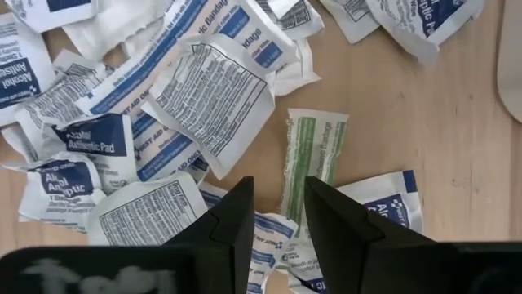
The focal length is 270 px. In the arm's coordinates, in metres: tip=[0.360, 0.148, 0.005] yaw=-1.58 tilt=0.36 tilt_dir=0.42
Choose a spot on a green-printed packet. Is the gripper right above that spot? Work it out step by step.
Green-printed packet: pixel (313, 151)
Where the gripper would land: (287, 187)
Gap right in the image: about 0.012 m
Gap up in the image: about 0.016 m
Image right, in the arm's axes = (cos(yaw), sin(yaw)) = (cos(-1.58), sin(-1.58)) = (-0.009, -1.000)
Image up, in the arm's axes = (-sin(yaw), cos(yaw)) = (1.000, -0.009)
Move = gap right * image right + gap up * image up = 0.012 * (-0.009, -1.000) + 0.016 * (1.000, -0.009) = (0.016, -0.012) m
New position = tip + move = (0.360, 0.148) + (0.016, -0.012) = (0.376, 0.136) m
Distance to move = sqrt(0.016^2 + (-0.012)^2) = 0.02000 m
Lined up (within 0.02 m)? 0.02000 >= 0.02, so no
